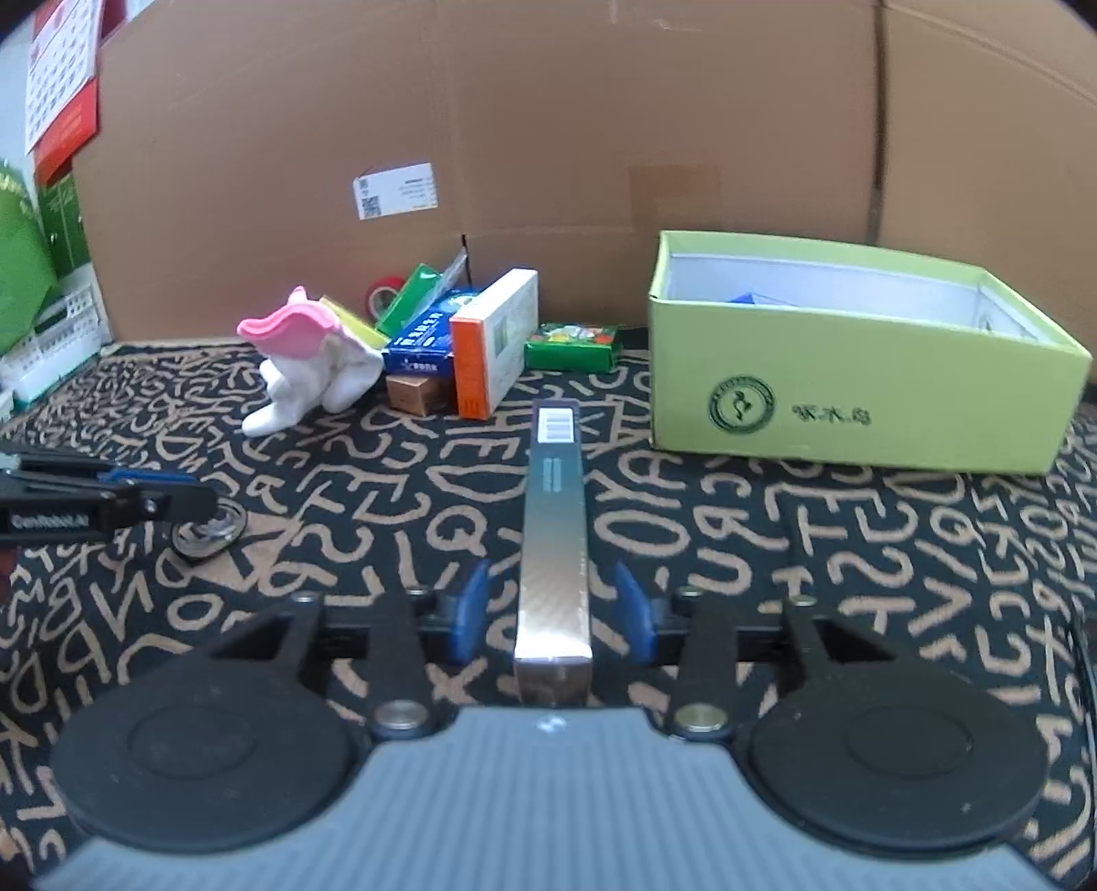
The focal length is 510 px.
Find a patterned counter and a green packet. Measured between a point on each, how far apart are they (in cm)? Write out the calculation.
Patterned counter: pixel (858, 549), depth ≈ 21.0 cm
Green packet: pixel (573, 347), depth ≈ 35.9 cm
Offset in the image plane ≈ 17.9 cm
Depth offset = 35.9 - 21.0 = 14.9 cm
Straight-line distance = √(offset in the image plane² + depth offset²) = √(17.9² + 14.9²) = 23.3 cm
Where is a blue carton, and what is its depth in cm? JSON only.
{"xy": [422, 340], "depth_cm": 32.6}
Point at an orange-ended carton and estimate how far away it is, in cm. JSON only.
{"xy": [491, 343], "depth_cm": 30.7}
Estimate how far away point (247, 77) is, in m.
0.327
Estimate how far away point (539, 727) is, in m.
0.059
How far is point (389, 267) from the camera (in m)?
0.423
